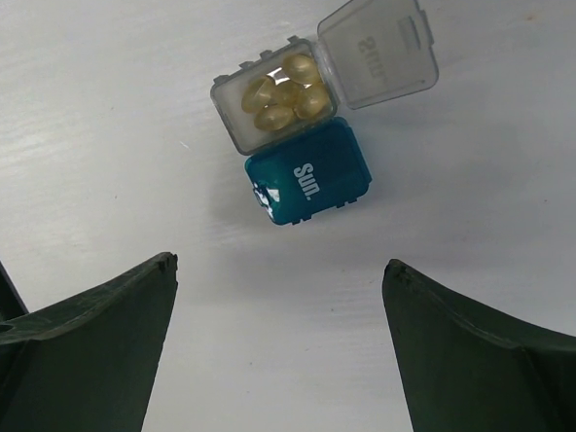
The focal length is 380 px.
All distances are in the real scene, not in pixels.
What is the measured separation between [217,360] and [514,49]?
19.4 centimetres

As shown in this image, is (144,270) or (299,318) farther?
(299,318)

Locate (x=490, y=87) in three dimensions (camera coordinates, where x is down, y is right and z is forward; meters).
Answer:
(-0.046, 0.072, 0.135)

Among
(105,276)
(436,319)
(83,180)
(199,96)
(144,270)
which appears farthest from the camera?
(105,276)

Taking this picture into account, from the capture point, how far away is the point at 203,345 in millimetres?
203

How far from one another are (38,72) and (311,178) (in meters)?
0.124

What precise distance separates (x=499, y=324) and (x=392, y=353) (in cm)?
11.5

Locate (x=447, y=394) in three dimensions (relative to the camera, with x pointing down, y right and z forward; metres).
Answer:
(0.041, 0.037, 0.088)

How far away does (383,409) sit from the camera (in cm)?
20.2

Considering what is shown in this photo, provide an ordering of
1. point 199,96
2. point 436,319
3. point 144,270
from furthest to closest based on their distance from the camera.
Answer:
point 199,96 > point 144,270 > point 436,319

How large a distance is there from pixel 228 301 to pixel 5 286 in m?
0.132

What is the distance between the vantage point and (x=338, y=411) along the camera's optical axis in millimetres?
207

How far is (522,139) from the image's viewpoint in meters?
0.140

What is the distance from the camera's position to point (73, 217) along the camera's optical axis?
18.3cm

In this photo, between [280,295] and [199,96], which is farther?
[280,295]

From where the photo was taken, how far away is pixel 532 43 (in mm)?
128

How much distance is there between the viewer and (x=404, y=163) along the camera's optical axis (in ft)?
0.491

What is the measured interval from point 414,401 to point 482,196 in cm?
8.4

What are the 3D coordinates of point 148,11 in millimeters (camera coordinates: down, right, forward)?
(-77, -52, 141)

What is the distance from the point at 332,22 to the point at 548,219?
11.3cm

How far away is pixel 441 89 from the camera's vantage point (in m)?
0.137

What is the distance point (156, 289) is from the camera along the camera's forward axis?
0.416ft
